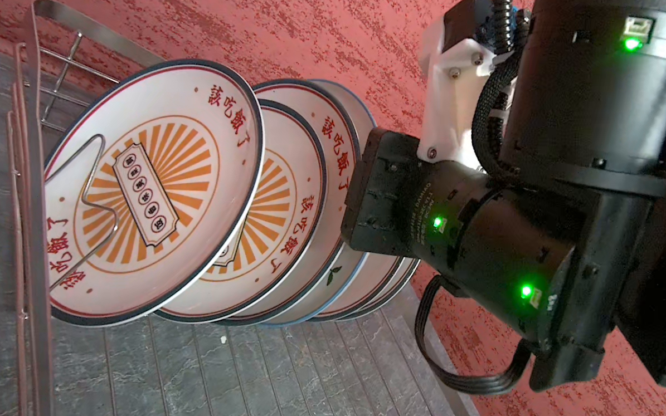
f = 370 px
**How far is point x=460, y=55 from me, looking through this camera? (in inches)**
approx. 8.0 inches

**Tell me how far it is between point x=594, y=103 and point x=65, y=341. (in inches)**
approx. 12.8 inches

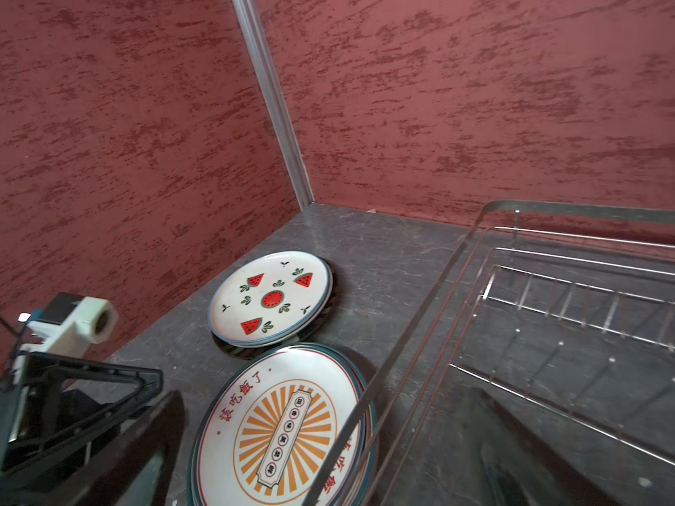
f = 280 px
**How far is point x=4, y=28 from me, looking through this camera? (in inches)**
approx. 14.5 inches

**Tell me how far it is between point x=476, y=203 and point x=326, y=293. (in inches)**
approx. 12.7 inches

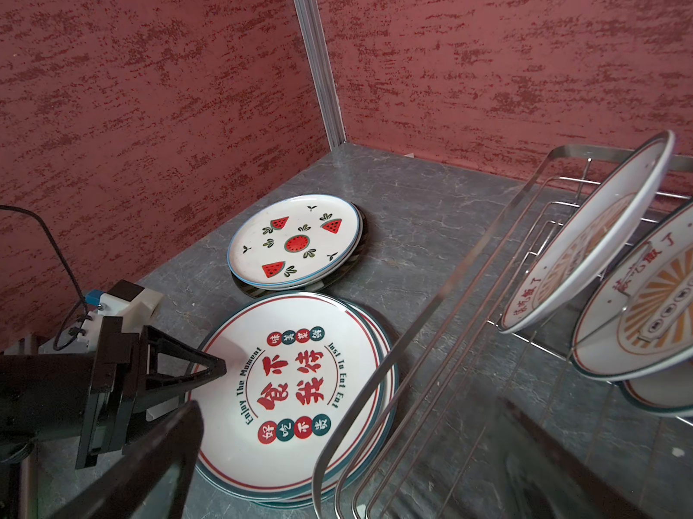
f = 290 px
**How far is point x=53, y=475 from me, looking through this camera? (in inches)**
approx. 12.3 inches

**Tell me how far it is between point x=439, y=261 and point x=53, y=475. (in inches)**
approx. 19.7 inches

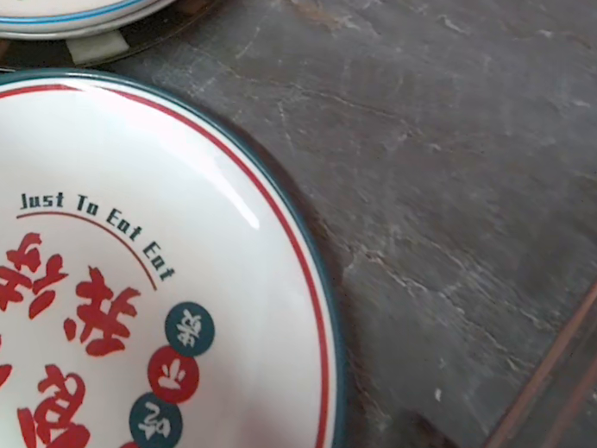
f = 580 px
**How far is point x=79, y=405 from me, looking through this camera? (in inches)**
approx. 8.1 inches

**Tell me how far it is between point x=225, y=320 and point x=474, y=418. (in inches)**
approx. 3.5 inches

